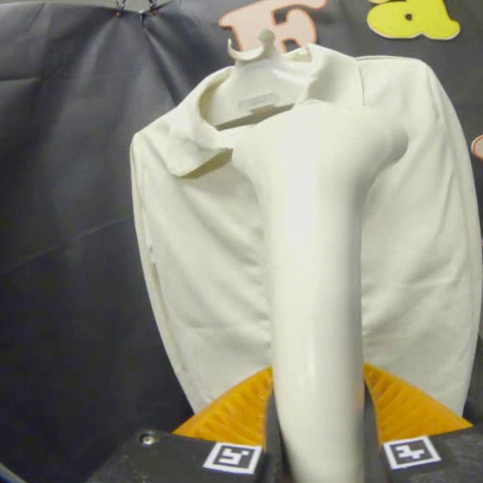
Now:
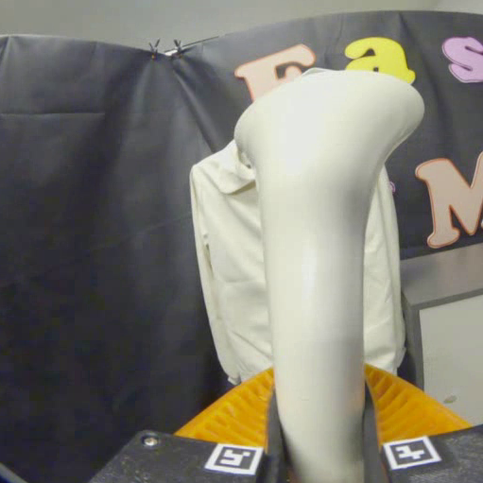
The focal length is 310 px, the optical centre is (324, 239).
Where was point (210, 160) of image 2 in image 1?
[159, 121]
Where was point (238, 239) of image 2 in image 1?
[198, 251]
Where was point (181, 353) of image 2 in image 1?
[148, 405]
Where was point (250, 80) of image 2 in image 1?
[239, 29]
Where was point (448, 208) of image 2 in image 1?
out of view
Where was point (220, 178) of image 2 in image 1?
[170, 148]
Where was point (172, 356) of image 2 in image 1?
[136, 410]
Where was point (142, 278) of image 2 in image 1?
[81, 307]
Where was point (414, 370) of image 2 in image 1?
hidden
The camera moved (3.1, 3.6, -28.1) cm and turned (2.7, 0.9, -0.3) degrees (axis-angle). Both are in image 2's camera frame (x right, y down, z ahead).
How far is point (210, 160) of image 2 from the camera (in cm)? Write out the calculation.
Match in image 1: (159, 121)
Lens distortion: too large to triangulate
Estimated depth ≈ 61.8 cm
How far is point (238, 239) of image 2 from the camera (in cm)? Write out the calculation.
Match in image 1: (198, 251)
Lens distortion: too large to triangulate
Estimated depth ≈ 60.0 cm
